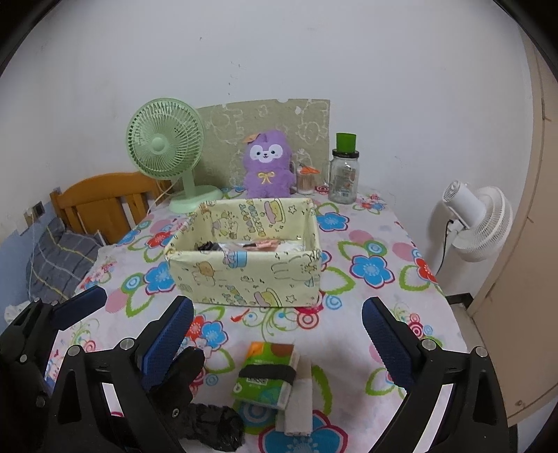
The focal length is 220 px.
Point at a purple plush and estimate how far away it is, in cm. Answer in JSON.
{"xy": [268, 178], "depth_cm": 55.2}
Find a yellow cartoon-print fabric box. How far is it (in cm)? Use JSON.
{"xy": [266, 279], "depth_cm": 25.4}
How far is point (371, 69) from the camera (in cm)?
45.3
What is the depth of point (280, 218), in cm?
37.2
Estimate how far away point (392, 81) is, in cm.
46.1
